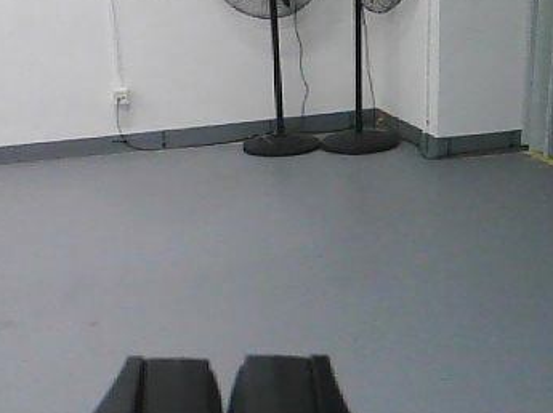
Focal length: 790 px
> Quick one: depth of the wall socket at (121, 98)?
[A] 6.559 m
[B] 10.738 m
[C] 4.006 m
C
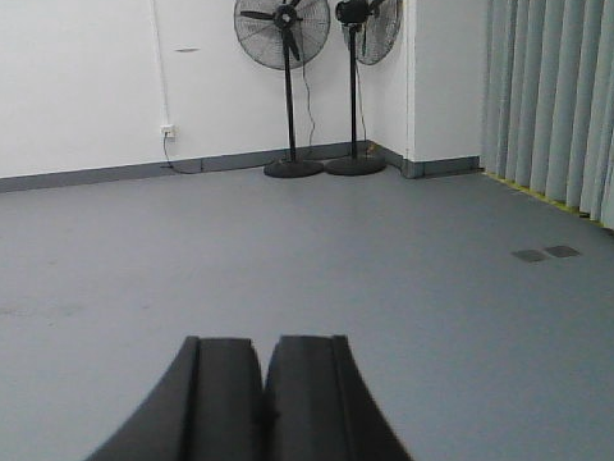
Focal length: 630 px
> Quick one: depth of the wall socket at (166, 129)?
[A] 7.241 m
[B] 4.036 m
B
